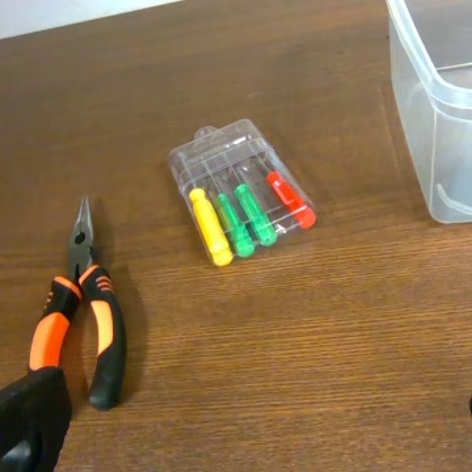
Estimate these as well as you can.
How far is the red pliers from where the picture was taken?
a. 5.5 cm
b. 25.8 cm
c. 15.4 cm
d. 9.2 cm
b
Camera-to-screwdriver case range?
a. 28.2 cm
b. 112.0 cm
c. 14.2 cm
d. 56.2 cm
a
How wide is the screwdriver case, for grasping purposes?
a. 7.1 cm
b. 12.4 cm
a
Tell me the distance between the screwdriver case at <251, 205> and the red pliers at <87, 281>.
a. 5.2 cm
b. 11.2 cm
b
